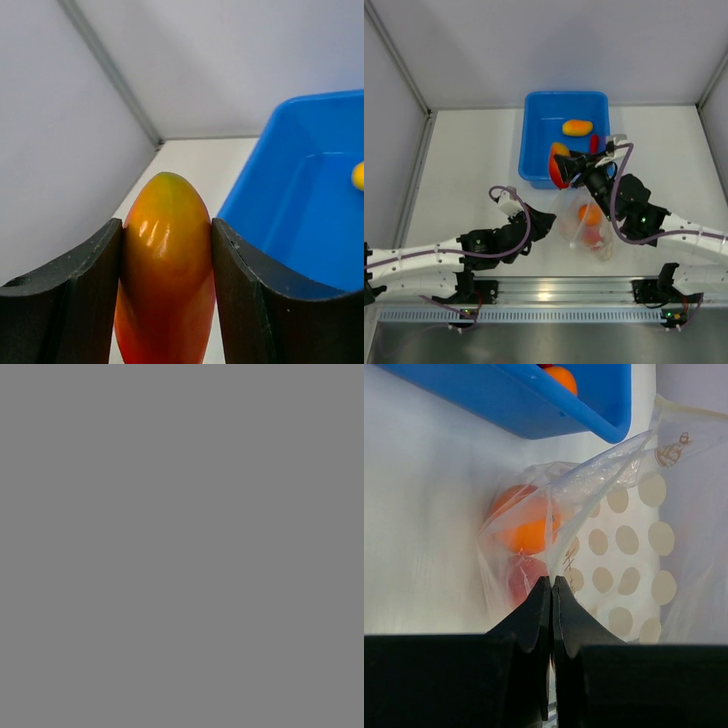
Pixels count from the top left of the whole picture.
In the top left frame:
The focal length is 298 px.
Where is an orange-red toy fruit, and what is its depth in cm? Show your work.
Pixel: (166, 265)
Endpoints: (121, 265), (213, 274)
Size in the image = sqrt((213 - 121)^2 + (274 - 265)^2) = 92 px
True size: about 4.1 cm
Distance = focal length * true size / size in the image = 298 * 4.1 / 92 = 13.3 cm
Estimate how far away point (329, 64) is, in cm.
53.6
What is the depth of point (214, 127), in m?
0.811
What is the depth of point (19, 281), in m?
0.075
